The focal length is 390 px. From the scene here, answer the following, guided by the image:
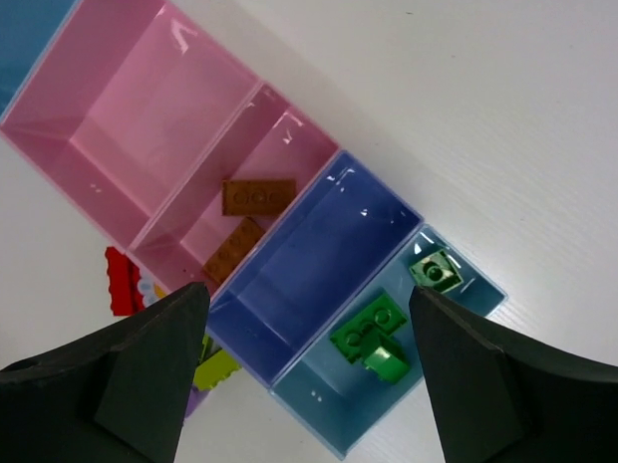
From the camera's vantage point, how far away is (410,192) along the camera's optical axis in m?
0.332

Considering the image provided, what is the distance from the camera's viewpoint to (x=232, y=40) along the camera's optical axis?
13.78 inches

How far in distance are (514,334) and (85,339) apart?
0.104 metres

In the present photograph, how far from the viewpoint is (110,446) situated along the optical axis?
0.260 ft

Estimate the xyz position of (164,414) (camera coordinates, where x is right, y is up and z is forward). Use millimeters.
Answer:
(-40, -51, 108)

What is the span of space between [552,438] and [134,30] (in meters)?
0.410

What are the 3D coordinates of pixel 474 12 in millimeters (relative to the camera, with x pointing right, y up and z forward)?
(134, 178, 316)

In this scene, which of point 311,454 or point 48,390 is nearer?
point 48,390

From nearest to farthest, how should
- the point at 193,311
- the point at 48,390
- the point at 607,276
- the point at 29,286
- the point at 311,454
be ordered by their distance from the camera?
the point at 48,390
the point at 193,311
the point at 607,276
the point at 311,454
the point at 29,286

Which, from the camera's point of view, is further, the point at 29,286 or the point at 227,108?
the point at 29,286

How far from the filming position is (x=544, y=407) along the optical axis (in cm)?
6.4

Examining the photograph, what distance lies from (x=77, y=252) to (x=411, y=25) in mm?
374

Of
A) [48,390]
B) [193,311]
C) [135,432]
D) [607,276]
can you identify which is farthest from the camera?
[607,276]

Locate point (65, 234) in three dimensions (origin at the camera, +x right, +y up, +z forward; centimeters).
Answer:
(-24.2, -0.3, 38.9)

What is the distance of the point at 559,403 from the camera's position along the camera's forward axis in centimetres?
6.0

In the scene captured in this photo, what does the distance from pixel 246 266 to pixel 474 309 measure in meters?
0.167

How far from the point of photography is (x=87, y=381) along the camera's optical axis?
0.071 m

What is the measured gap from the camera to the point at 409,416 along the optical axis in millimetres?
342

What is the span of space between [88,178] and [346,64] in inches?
9.73

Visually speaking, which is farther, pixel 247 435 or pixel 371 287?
pixel 247 435

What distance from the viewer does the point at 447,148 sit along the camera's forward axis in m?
0.325

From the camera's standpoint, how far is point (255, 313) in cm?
35.8

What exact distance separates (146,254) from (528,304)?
0.314 meters
